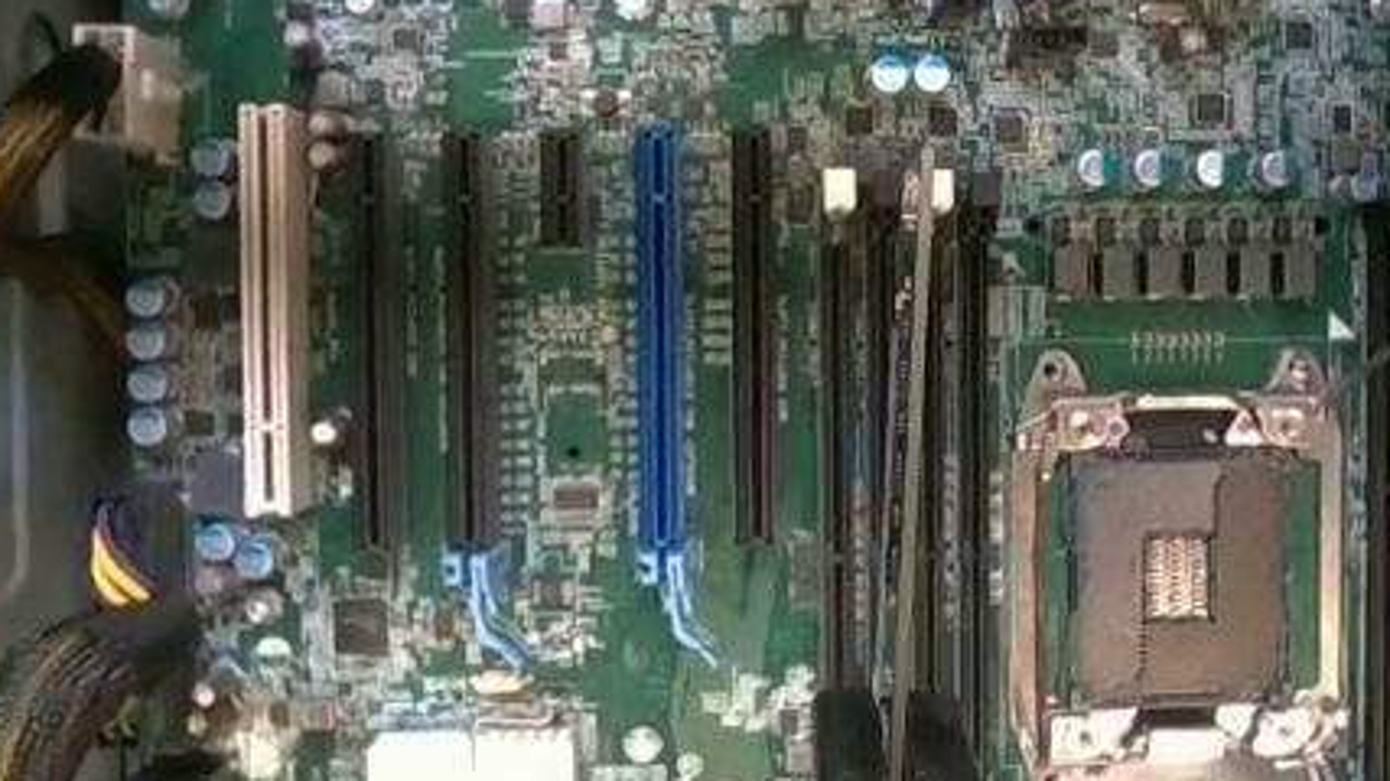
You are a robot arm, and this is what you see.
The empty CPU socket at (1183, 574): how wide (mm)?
Roughly 74 mm.
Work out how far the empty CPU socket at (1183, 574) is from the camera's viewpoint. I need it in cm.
It's 28.8 cm away.
